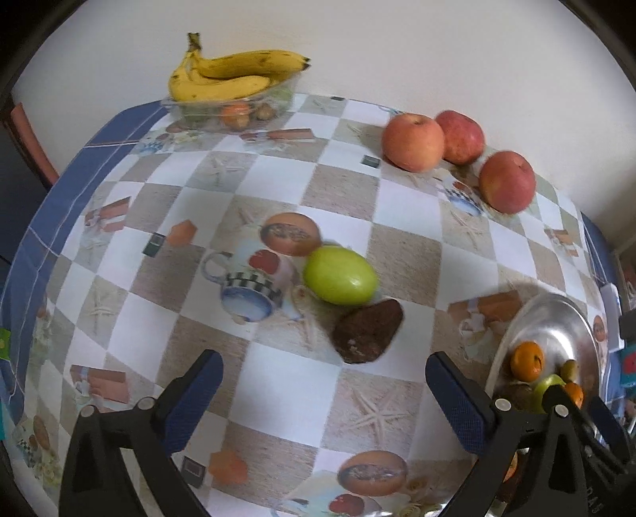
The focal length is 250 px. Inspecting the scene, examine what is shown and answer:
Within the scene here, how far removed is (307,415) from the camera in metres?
0.145

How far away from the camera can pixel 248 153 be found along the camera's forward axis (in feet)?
0.771

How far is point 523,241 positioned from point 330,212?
22.6cm

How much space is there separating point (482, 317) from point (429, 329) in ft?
0.185

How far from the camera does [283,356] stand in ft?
0.528

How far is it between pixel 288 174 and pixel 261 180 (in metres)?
0.027

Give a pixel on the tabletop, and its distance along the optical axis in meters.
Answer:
[402,255], 0.192 meters

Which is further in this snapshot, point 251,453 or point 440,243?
point 440,243

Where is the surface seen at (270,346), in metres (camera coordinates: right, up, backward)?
(-0.036, -0.046, -0.163)

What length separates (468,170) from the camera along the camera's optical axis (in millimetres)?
258

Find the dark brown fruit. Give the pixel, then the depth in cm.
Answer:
[368,332], 14.2 cm

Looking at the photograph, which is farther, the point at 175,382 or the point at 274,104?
the point at 274,104

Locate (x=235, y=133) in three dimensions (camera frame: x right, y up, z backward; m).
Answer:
(-0.110, 0.185, -0.255)

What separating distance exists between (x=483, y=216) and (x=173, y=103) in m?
0.409

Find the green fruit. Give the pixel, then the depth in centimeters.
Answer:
[341, 275], 15.1 centimeters

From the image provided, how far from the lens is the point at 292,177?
219 millimetres

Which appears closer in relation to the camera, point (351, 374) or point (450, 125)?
point (351, 374)

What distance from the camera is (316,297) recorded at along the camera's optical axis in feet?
0.587

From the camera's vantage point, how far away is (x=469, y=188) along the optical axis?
0.241 metres

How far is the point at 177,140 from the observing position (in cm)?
25.5
